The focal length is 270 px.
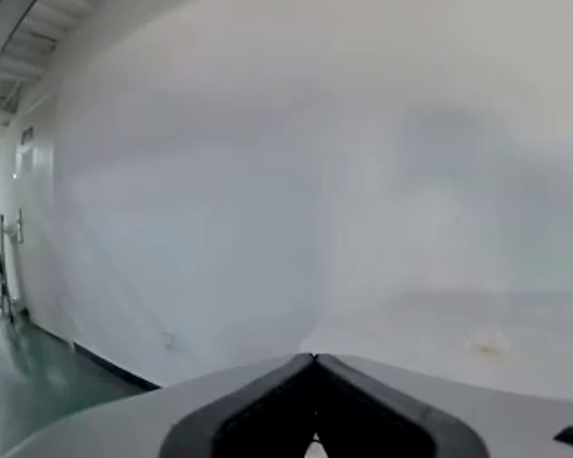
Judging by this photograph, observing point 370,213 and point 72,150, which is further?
point 72,150

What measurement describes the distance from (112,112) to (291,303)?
1.40 metres

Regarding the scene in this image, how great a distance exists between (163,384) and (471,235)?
5.353 ft

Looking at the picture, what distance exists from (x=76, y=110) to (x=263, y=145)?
5.036 ft

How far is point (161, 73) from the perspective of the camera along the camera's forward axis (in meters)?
1.15

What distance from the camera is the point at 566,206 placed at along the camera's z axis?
0.56 m

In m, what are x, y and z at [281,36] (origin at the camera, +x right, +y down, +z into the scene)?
(-0.030, -0.711, 0.882)

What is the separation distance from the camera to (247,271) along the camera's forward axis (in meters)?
1.03

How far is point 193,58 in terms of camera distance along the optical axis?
1060 millimetres

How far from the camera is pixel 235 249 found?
3.423 ft

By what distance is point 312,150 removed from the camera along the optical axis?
87.6 cm

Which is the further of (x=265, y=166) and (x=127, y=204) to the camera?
(x=127, y=204)

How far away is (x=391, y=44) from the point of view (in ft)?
2.39

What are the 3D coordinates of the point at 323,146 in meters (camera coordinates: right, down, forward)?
(0.118, -0.270, 0.859)

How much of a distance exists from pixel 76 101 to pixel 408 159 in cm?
206.1

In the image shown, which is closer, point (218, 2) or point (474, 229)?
point (474, 229)

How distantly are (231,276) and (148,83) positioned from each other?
1025mm

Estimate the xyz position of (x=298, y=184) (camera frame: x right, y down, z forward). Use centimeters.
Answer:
(3.8, -15.0, 90.9)

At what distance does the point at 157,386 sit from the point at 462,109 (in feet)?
6.23

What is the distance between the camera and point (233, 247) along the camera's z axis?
1.05 m

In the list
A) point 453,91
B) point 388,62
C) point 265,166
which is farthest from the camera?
point 265,166

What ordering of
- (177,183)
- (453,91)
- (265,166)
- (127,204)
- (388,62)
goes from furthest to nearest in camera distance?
(127,204), (177,183), (265,166), (388,62), (453,91)

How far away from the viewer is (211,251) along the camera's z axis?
1094mm
